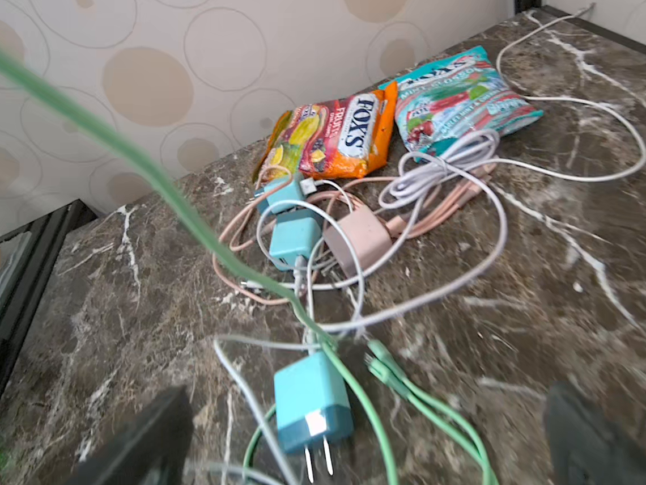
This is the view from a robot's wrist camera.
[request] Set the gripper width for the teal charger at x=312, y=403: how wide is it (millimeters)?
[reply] 45 mm or so.
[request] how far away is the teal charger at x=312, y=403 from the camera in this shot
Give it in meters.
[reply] 0.230 m from the camera.
